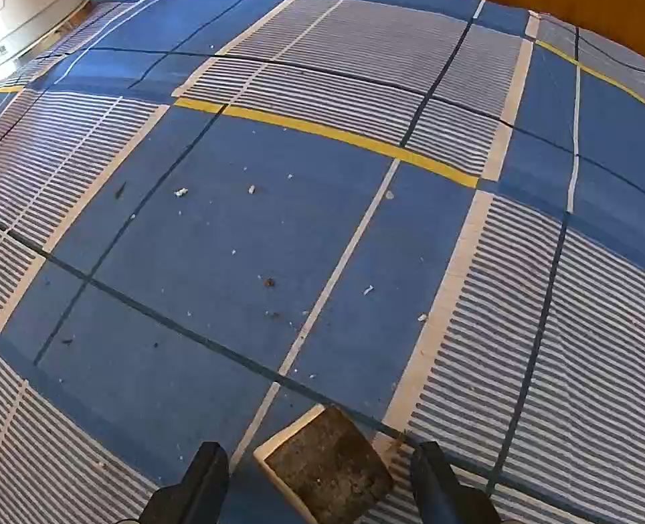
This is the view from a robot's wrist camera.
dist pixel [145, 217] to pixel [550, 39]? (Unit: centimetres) approximately 28.2 cm
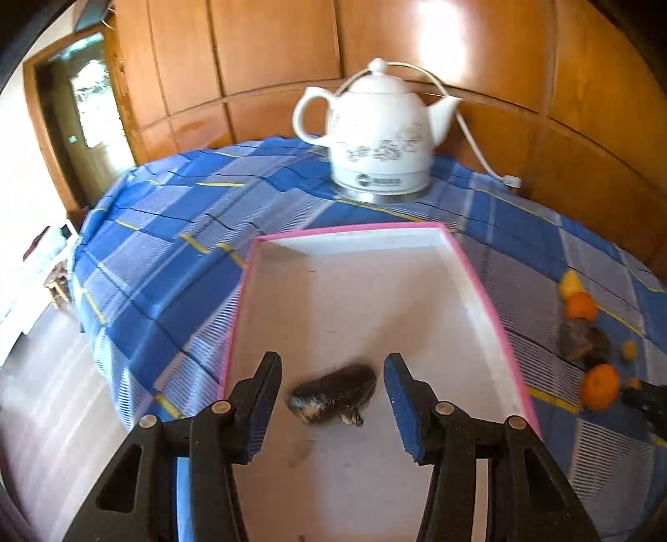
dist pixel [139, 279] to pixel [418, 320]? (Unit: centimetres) approximately 31.1 cm
